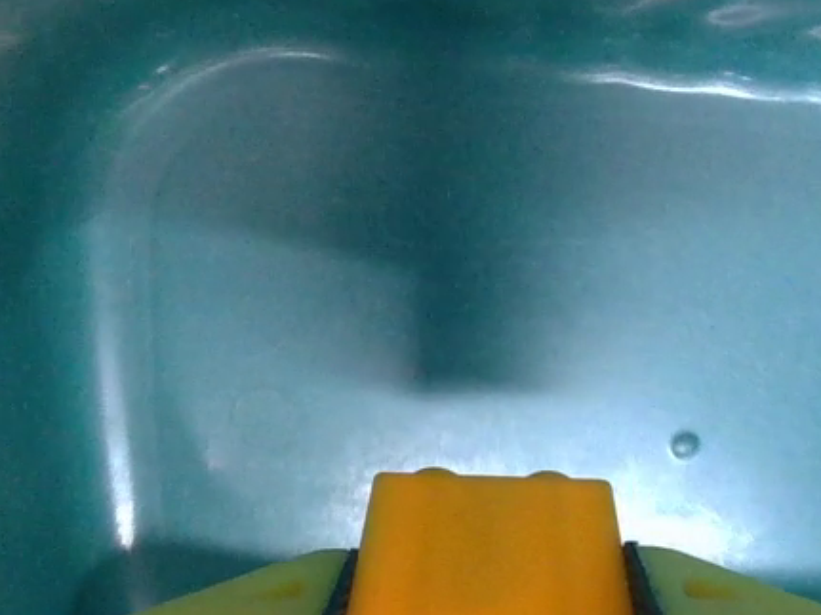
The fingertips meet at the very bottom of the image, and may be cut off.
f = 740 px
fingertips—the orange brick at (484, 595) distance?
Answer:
12 millimetres
